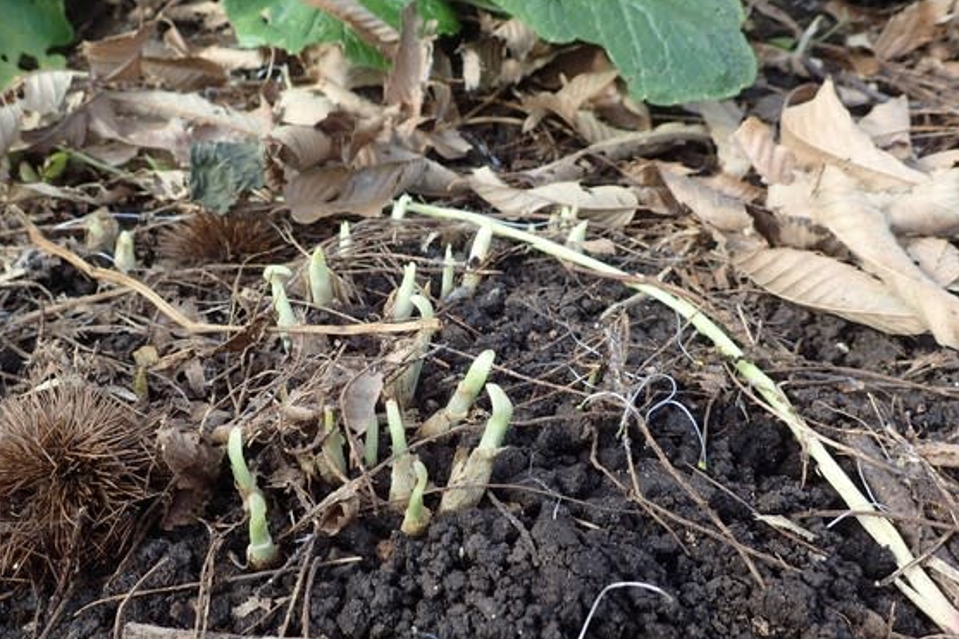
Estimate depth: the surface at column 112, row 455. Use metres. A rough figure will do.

0.41 metres

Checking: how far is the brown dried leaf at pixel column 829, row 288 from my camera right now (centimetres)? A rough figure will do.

50 centimetres

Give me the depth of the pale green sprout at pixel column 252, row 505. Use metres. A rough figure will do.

0.40 metres

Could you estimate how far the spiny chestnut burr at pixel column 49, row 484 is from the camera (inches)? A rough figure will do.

16 inches

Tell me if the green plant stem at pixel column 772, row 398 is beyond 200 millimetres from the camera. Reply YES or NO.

YES

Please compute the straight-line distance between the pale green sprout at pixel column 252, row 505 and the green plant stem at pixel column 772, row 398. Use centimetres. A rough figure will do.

18 centimetres

